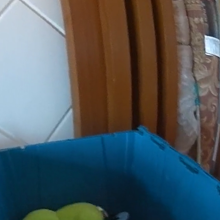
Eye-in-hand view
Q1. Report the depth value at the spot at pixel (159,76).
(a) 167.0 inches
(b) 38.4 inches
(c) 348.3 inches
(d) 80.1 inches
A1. (b) 38.4 inches

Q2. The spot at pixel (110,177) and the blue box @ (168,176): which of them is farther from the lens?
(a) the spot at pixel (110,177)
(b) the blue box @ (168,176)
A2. (a) the spot at pixel (110,177)

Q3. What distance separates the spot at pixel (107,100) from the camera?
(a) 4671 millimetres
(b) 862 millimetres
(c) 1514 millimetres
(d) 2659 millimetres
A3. (b) 862 millimetres

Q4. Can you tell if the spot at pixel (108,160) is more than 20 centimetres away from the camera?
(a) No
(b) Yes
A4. (b) Yes

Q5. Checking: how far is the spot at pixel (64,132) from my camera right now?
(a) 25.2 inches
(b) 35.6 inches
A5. (b) 35.6 inches

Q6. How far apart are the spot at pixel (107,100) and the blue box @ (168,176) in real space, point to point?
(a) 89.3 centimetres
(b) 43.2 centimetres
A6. (b) 43.2 centimetres

